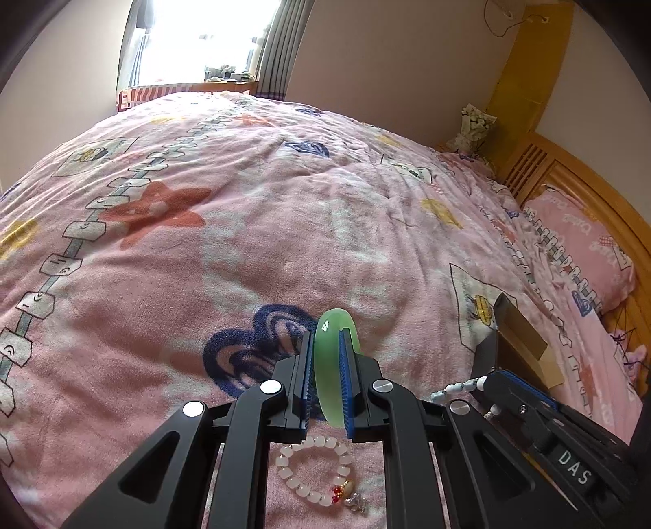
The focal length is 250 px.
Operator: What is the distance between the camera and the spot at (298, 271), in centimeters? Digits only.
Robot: 27.8
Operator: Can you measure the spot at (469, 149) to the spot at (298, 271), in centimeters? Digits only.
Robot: 176.6
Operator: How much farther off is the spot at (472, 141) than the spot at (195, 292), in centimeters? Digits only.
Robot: 111.6
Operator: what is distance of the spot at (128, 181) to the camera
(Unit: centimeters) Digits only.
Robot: 29.6
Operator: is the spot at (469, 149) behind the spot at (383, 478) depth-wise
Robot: yes
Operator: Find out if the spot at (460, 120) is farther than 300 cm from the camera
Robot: no
